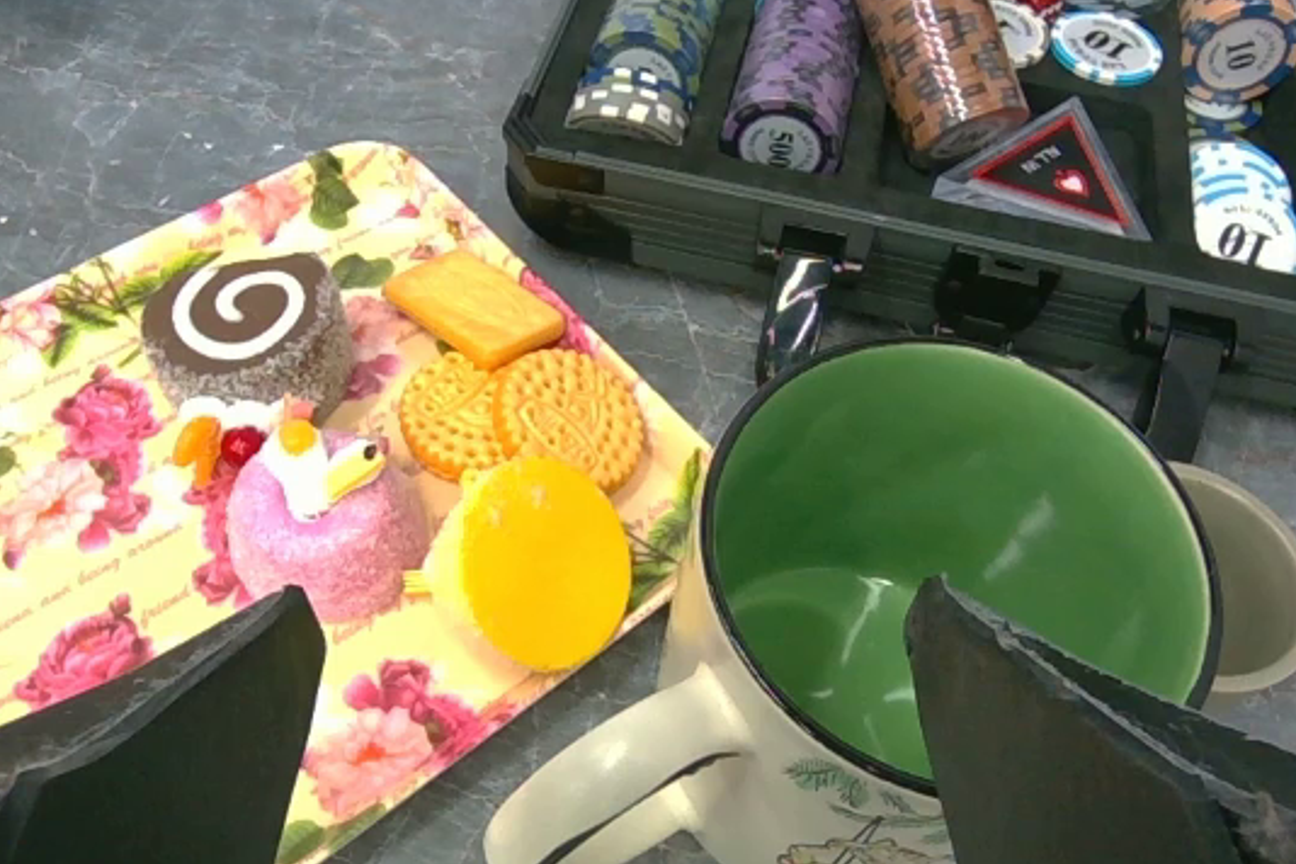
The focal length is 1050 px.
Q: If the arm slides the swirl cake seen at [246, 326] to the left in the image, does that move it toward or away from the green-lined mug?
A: away from
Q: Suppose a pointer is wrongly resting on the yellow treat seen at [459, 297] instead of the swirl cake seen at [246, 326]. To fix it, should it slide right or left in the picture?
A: left
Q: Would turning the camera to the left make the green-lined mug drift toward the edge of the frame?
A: yes
